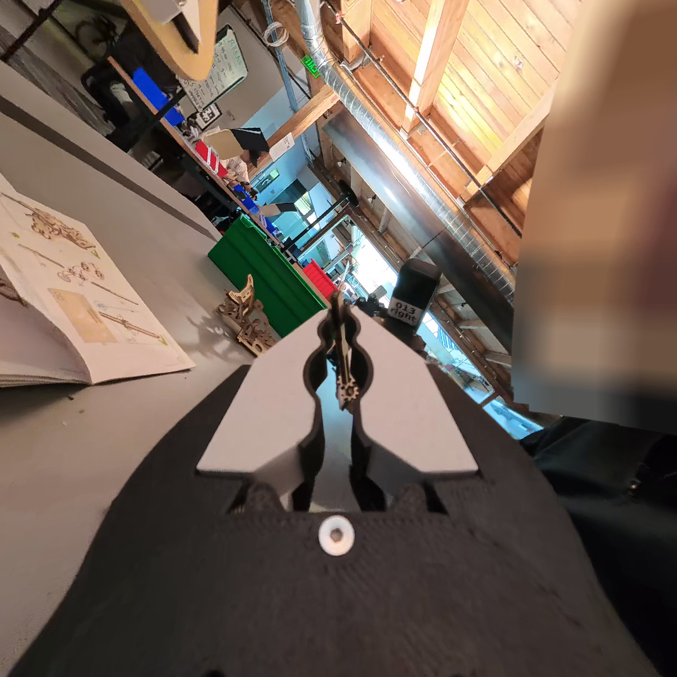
In the depth comparison of the spot at pixel [285, 324] and the spot at pixel [250, 455], the closer one is the spot at pixel [250, 455].
The green bin located at [267, 278] sits 54 centimeters from the camera.
Looking through the camera, the spot at pixel [151, 143] is about 226 centimeters away.
Measured from the camera, the closer of the spot at pixel [130, 262] and the spot at pixel [229, 171] is the spot at pixel [130, 262].
The nearer to the camera, of the spot at pixel [347, 609] and the spot at pixel [486, 215], is the spot at pixel [347, 609].
